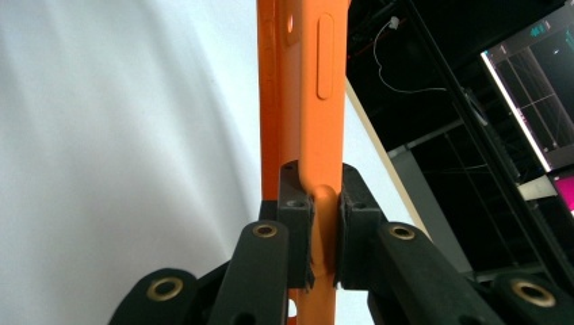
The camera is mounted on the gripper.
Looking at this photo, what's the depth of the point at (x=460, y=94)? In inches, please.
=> ~35.6 inches.
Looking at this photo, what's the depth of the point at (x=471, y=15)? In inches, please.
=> ~45.1 inches.
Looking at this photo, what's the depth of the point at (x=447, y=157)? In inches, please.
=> ~55.6 inches.
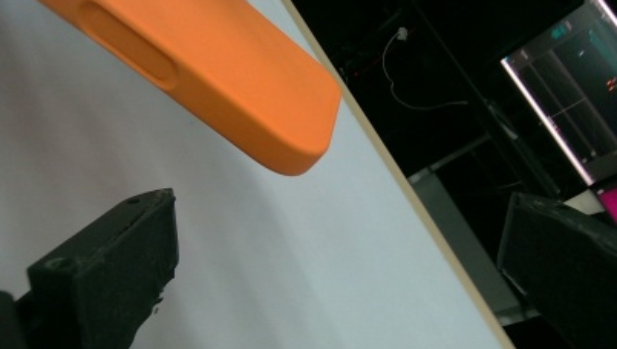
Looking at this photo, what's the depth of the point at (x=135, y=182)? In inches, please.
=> ~6.2 inches.
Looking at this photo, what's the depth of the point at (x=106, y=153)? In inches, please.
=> ~6.1 inches.
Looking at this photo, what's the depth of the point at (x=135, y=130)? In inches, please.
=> ~6.8 inches.
